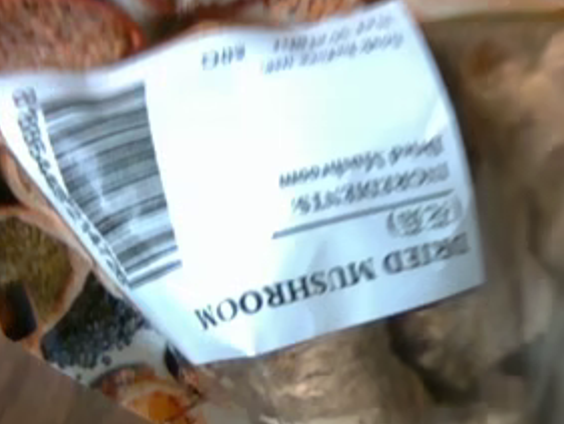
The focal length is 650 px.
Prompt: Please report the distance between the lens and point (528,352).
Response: 0.088 metres

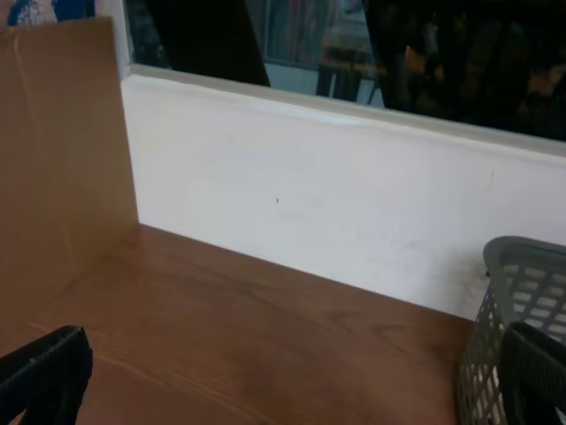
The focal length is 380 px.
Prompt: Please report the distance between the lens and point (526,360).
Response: 0.084 metres

